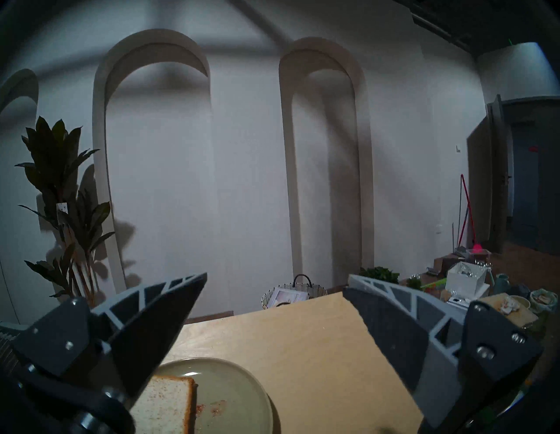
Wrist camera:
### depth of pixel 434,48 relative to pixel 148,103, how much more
0.78 m

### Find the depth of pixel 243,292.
1.60 m

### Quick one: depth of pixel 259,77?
1.44 m

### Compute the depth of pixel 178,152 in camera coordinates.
1.52 m

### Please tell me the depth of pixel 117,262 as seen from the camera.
1.42 m

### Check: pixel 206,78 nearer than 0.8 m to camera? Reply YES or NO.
NO

